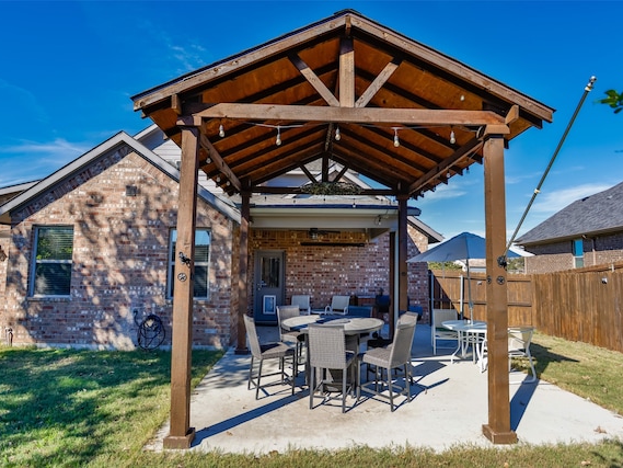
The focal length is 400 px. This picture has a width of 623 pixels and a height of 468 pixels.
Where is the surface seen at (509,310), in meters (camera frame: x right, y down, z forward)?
(6.27, 2.42, 12.63)

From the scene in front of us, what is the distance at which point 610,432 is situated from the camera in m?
4.27

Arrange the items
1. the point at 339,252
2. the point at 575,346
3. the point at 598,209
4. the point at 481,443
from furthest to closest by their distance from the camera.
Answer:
the point at 598,209
the point at 339,252
the point at 575,346
the point at 481,443

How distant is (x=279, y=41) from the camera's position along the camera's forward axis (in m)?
4.28

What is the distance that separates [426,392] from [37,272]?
27.5 feet

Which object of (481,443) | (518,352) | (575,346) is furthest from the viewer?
(575,346)

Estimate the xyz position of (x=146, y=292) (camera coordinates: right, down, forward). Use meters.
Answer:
(-3.56, 1.25, 8.74)

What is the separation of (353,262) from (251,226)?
3955 mm

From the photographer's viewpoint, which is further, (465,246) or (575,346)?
(575,346)

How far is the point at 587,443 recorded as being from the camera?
399 cm

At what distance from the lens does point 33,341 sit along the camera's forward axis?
866 cm

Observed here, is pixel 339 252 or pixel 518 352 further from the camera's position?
pixel 339 252

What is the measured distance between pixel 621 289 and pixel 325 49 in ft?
28.1

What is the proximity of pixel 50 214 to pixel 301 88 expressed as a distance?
262 inches

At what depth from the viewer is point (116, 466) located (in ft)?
11.6

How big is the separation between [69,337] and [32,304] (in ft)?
3.49

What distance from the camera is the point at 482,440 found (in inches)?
161

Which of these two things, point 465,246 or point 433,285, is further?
point 433,285

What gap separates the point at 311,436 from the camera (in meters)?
4.16

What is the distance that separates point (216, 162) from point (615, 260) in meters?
14.4

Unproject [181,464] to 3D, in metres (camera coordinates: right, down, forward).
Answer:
(-1.15, 2.03, 3.57)

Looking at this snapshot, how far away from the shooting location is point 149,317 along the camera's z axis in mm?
8585

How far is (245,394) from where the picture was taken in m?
5.59
